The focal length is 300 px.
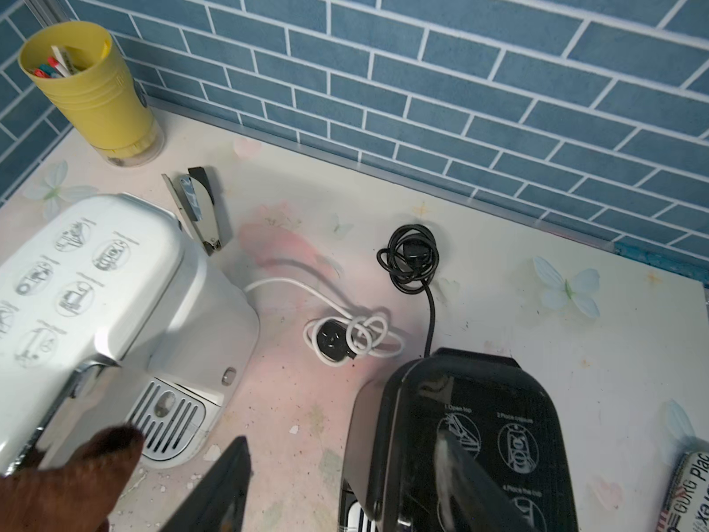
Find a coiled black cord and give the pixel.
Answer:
[410,258]

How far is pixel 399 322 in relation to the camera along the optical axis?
0.445 meters

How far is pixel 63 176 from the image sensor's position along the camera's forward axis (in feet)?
1.609

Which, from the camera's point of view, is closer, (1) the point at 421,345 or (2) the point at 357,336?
(2) the point at 357,336

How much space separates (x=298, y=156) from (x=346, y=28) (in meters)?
0.207

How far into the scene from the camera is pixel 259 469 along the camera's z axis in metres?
0.349

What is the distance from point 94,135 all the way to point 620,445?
85.3 centimetres

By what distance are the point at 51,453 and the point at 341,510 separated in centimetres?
27.8

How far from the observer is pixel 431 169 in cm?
54.7

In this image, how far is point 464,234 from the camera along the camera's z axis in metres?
0.522

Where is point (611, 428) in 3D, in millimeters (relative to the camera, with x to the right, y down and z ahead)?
(343, 203, 417)

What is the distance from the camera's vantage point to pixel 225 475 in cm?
7.7

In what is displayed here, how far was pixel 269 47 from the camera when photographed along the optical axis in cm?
45.0

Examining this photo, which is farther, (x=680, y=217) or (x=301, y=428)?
(x=680, y=217)

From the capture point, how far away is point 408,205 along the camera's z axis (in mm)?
535

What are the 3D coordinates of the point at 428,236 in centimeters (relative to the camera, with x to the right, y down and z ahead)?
(10.8, -3.9, 44.9)

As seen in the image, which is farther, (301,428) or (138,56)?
(138,56)

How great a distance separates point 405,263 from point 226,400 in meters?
0.308
